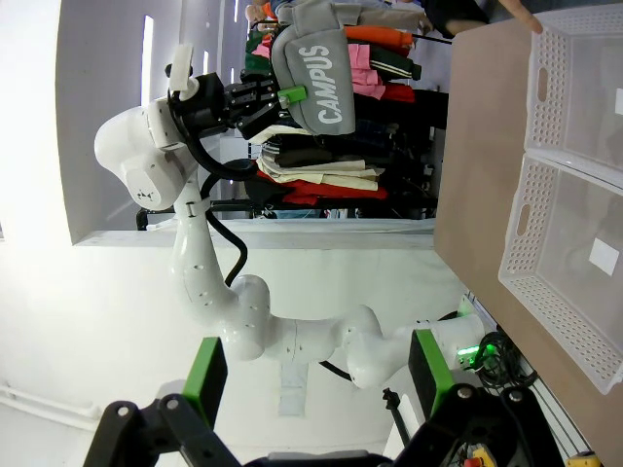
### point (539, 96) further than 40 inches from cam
No.

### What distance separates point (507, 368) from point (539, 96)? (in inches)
24.9 inches.

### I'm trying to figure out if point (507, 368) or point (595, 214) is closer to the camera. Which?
Point (595, 214).

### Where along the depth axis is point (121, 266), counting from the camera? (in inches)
71.8 inches.

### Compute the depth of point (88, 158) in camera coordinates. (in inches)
77.8 inches.

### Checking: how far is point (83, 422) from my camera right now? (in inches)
86.4 inches.

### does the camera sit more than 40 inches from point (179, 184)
No.

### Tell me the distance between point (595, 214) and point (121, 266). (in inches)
82.1 inches.

